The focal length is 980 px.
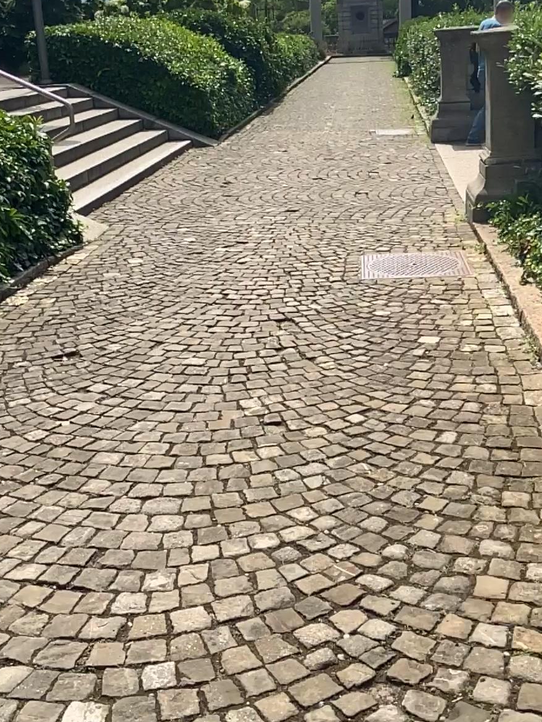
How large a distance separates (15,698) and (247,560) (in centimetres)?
77

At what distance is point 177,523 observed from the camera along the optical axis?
120 inches

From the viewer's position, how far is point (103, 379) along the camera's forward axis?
446 cm

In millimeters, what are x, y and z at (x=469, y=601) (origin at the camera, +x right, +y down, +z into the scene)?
(514, 624, 2546)

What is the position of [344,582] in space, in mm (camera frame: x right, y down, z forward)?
(199, 602, 2673)

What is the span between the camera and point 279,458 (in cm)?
348

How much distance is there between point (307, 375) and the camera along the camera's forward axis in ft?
14.0

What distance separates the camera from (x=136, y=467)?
3472mm

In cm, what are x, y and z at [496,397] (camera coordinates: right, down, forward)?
(90, 15, 389)

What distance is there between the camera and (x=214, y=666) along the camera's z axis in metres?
2.34

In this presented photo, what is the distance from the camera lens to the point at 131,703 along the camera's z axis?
2.23 meters

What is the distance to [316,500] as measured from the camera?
3.16 meters

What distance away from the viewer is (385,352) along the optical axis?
14.7 ft
